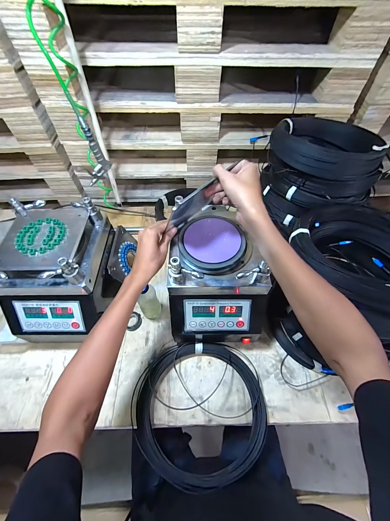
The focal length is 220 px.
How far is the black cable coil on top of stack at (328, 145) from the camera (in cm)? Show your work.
Edges: (271, 133), (382, 163)
Actual span ~ 33.6 cm
Apparent span = sqrt((382 - 271)**2 + (163 - 133)**2) = 115 px
Depth = focal length * actual span / apparent span = 220 * 33.6 / 115 = 64.3 cm
